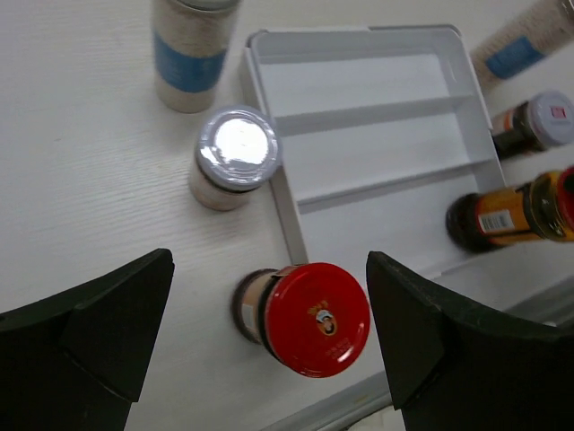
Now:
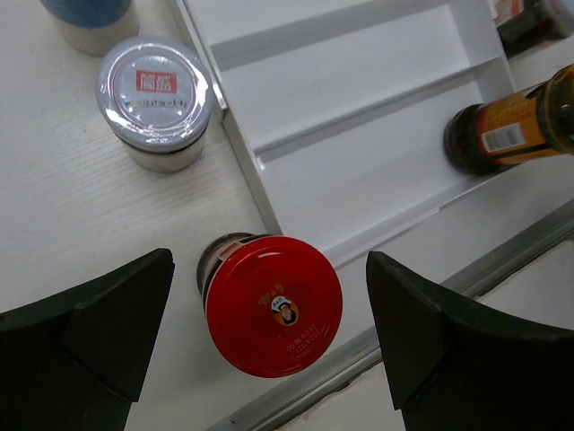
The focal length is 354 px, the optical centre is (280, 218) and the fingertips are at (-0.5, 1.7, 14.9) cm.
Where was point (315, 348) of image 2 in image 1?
[345, 358]
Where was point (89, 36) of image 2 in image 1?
[182, 97]
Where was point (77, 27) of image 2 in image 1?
[176, 89]
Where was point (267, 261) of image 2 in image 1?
[317, 280]
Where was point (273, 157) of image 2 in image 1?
[309, 211]
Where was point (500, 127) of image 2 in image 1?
[493, 212]
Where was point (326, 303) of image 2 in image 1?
[357, 322]
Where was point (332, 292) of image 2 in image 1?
[362, 313]
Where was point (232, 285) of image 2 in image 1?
[289, 296]
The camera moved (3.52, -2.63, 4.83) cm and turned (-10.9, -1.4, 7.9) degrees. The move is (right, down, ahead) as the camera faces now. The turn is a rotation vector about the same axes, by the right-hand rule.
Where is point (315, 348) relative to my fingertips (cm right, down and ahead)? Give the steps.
In image 1: (345, 358)
Lens distortion: small
Without the rotation = (345, 358) rotated by (10.9, 1.4, -7.9) degrees = (364, 275)
Parallax in y = 275 − 348 = -73 px
Pixels from centre = 275 − 218 = 57 px
Depth = (focal length × move down − pixels from centre × move ahead) / parallax = (354 × (-2.63) − 57 × 4.83) / (-73) = (-931.02 − 275.31) / (-73) = -1206.33 / (-73) = 16.5 cm
Right of the camera = (x − centre x) × depth / focal length = (315 − 280) × 16.5 / 354 = 1.6 cm
Down from the camera = (y − centre y) × depth / focal length = (348 − 218) × 16.5 / 354 = 6.1 cm
Offset = (right, down, depth) − fingertips = (1.6, 6.1, 16.5) − (-0.5, 1.7, 14.9) = (2.1, 4.4, 1.6) cm
Would closing now pinch that exact spot? no
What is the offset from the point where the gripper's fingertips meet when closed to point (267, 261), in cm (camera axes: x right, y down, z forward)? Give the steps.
In image 1: (317, 280)
Lens distortion: small
Without the rotation = (317, 280) rotated by (10.9, 1.4, -7.9) degrees = (329, 206)
Parallax in x = 329 − 267 = 62 px
Pixels from centre = 329 − 280 = 49 px
Depth = (focal length × move right − pixels from centre × move ahead) / parallax = (354 × 3.52 − 49 × 4.83) / 62 = (1246.08 − 236.67) / 62 = 1009.41 / 62 = 16.3 cm
Right of the camera = (x − centre x) × depth / focal length = (267 − 280) × 16.3 / 354 = -0.6 cm
Down from the camera = (y − centre y) × depth / focal length = (261 − 218) × 16.3 / 354 = 2.0 cm
Offset = (right, down, depth) − fingertips = (-0.6, 2.0, 16.3) − (-0.5, 1.7, 14.9) = (-0.1, 0.3, 1.4) cm
Would closing now pinch that exact spot? maybe
